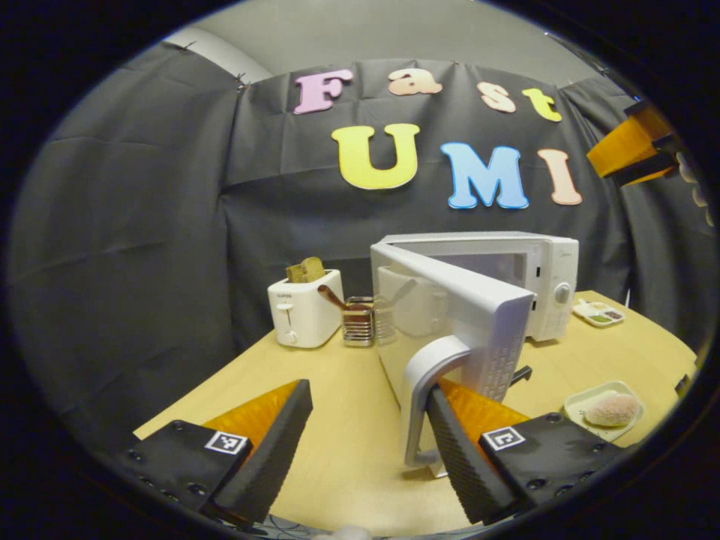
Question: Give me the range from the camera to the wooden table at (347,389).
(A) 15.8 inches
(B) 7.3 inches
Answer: A

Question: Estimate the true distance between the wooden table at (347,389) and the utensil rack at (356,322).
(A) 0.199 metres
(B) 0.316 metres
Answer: A

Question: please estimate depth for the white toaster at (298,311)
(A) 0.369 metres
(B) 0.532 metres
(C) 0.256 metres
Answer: B

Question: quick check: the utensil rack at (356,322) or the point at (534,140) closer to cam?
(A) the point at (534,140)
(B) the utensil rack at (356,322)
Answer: B

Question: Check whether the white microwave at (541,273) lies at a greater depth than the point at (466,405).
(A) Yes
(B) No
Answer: A

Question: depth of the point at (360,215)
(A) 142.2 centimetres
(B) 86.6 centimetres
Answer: B

